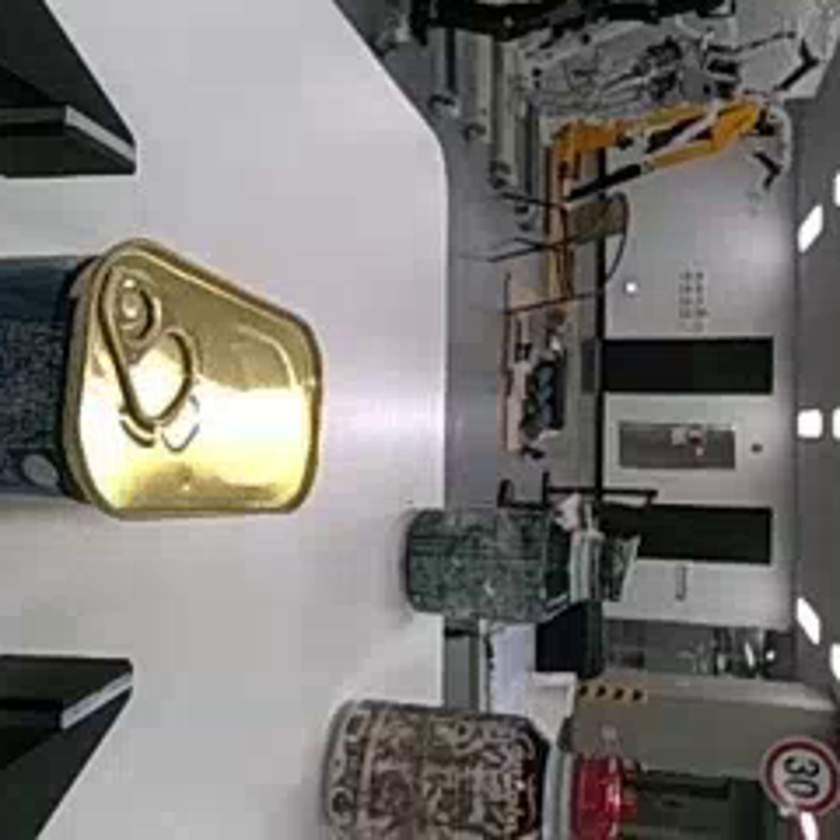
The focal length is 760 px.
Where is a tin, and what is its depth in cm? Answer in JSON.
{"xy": [103, 383], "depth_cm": 14.1}
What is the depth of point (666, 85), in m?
3.67
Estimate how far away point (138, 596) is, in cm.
22.3
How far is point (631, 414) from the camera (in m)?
8.53
